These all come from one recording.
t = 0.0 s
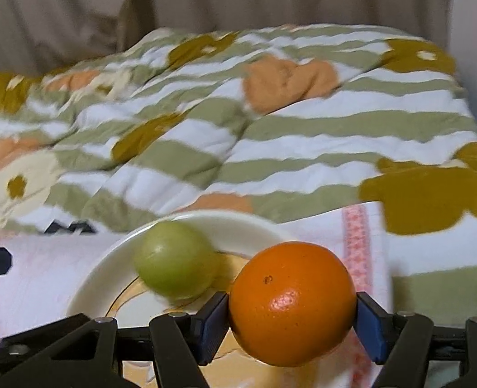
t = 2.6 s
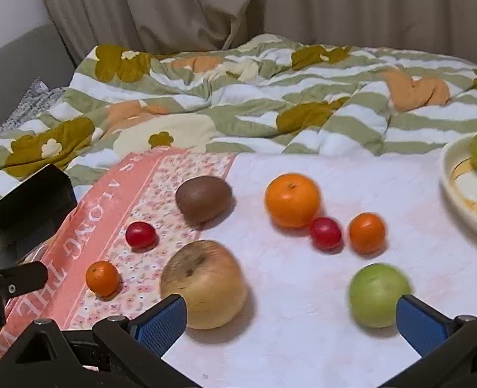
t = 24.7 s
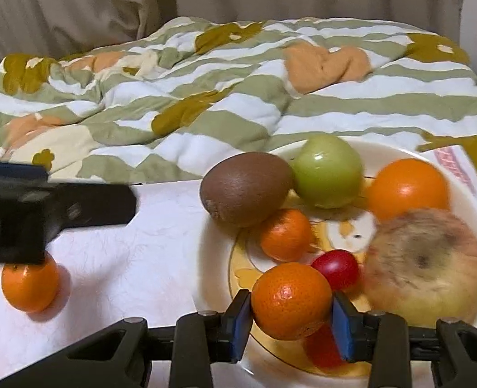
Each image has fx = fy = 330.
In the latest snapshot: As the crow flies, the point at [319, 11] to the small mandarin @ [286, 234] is 123.6 cm.
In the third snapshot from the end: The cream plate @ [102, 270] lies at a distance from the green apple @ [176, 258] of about 7.5 cm.
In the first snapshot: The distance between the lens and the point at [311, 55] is 84.8 cm.
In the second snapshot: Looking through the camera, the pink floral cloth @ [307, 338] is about 25.0 cm away.
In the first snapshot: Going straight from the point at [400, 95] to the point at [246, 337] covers 66.8 cm.
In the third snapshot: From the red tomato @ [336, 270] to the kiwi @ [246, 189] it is 7.2 cm.
